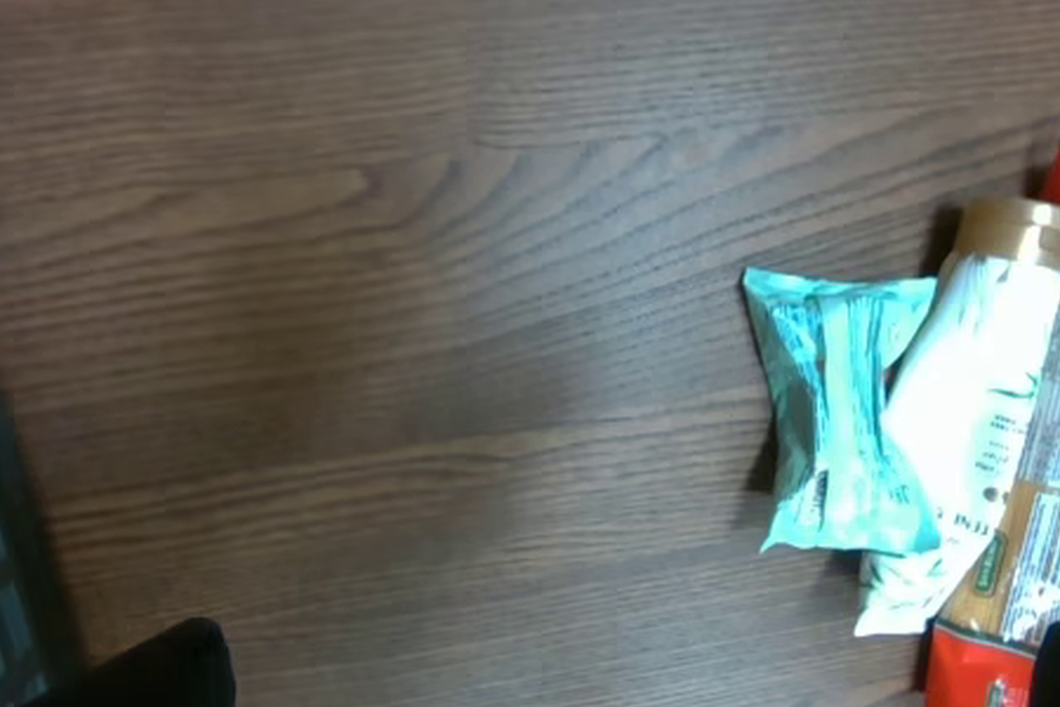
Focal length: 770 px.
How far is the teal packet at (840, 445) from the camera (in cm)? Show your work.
True size ≈ 11.9 cm
Edge pixels: (839, 283), (842, 547)
Size in pixels = √((842 - 839)² + (547 - 283)²) = 264 px
Distance from the camera = focal length · true size / size in pixels = 770 · 11.9 / 264 = 34.7 cm
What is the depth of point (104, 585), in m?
0.335
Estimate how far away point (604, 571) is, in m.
0.367
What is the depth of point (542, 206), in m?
0.341
